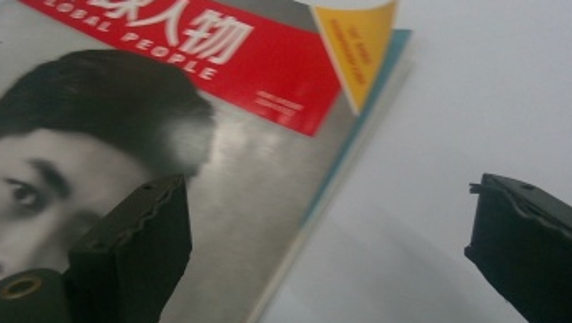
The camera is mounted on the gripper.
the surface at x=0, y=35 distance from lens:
197 millimetres
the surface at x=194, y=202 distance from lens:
139 millimetres
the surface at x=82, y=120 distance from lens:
163 millimetres
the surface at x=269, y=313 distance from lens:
119 millimetres
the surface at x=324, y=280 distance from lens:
122 millimetres
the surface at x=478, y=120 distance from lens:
145 millimetres
